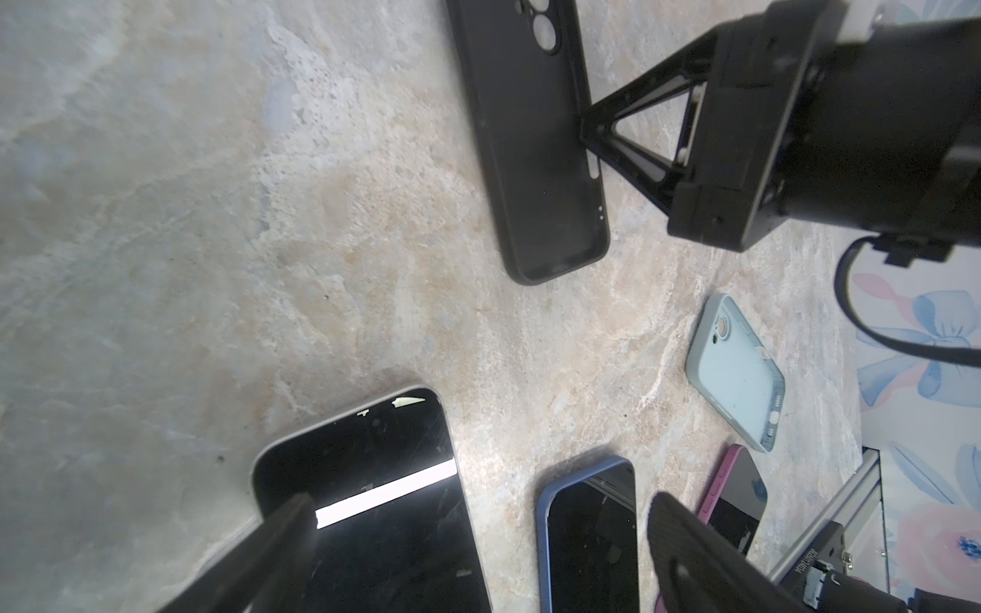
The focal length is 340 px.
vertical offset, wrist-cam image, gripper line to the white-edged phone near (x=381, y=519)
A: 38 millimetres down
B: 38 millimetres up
A
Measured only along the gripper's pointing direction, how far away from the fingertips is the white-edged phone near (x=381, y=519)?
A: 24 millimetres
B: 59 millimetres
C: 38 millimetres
A
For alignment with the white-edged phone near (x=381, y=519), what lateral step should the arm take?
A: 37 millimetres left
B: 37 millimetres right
A
